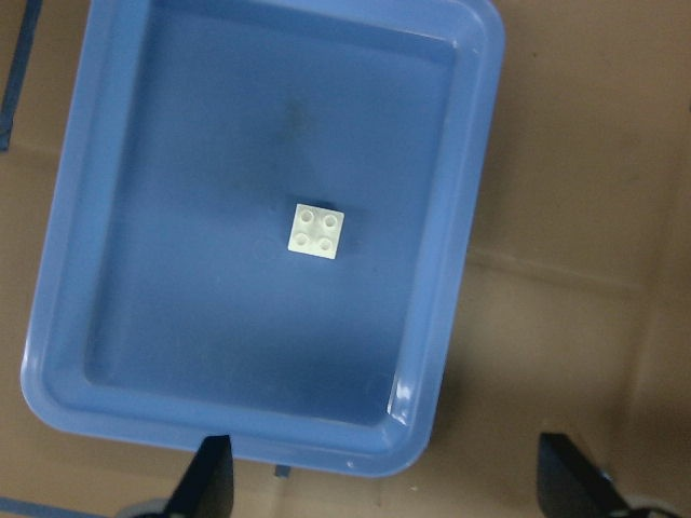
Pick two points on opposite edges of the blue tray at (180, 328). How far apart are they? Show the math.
True span ≈ 26.3 cm
Opposite edges: (59, 176), (465, 250)
Span in the image = √((465 − 59)² + (250 − 176)²) = 413 px
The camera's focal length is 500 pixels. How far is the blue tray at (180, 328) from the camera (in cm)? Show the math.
Distance from the camera = focal length × true span / span in the image = 500 × 26.3 / 413 = 31.8 cm
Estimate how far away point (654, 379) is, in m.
0.379
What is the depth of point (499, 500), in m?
0.373
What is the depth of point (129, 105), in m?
0.343
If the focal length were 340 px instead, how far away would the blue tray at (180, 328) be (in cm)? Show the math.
Distance from the camera = focal length × true span / span in the image = 340 × 26.3 / 413 = 21.7 cm
